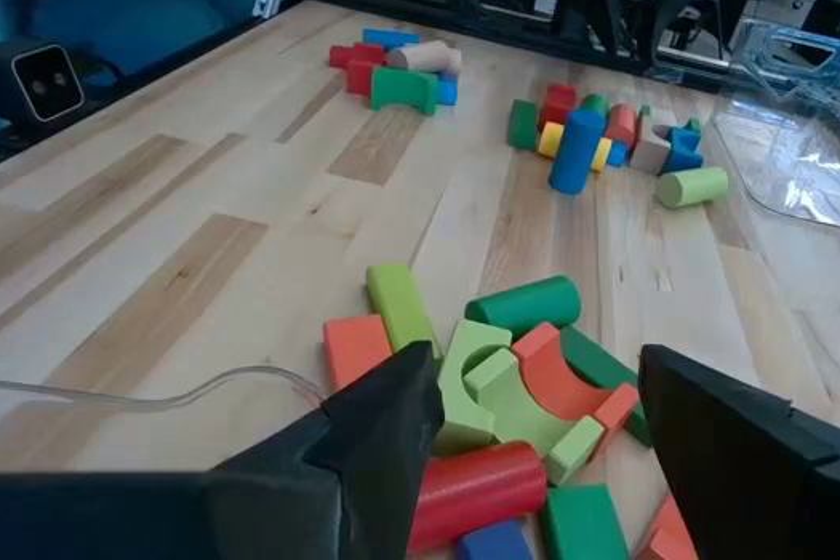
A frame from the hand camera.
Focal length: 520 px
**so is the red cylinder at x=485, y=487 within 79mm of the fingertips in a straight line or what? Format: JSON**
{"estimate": false}

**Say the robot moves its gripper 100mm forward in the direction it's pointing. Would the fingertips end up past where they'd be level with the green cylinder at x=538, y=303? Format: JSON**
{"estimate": false}

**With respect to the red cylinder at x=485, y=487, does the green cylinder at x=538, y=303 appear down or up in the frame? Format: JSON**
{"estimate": "up"}

